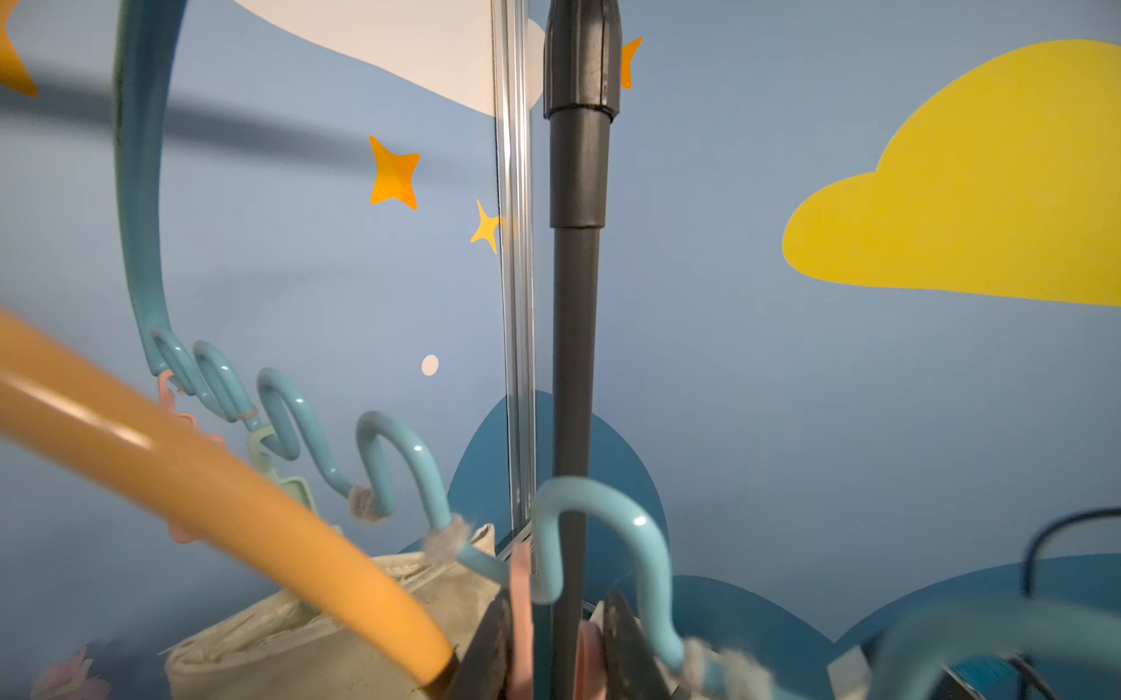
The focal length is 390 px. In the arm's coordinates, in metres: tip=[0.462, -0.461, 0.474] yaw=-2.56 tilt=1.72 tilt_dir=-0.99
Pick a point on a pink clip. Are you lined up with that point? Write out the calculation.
Pink clip: pixel (521, 605)
Going straight down, the gripper lands at: (553, 602)
Offset right in the picture ~ -0.006 m
Offset up in the picture ~ -0.009 m
Picture right, in the arm's axes = (cos(yaw), sin(yaw)) = (cos(-2.56), sin(-2.56)) = (-0.836, -0.549)
Picture up, in the arm's axes = (-sin(yaw), cos(yaw)) = (0.549, -0.836)
Move = offset right * picture right + offset up * picture up = -0.006 * (-0.836, -0.549) + (-0.009) * (0.549, -0.836) = (0.000, 0.011) m
New position = tip + move = (0.462, -0.461) + (0.000, 0.011) = (0.462, -0.450) m
Length of the move = sqrt(0.000**2 + 0.011**2) = 0.011 m
Lined up (within 0.02 m)? 0.011 < 0.02, so yes
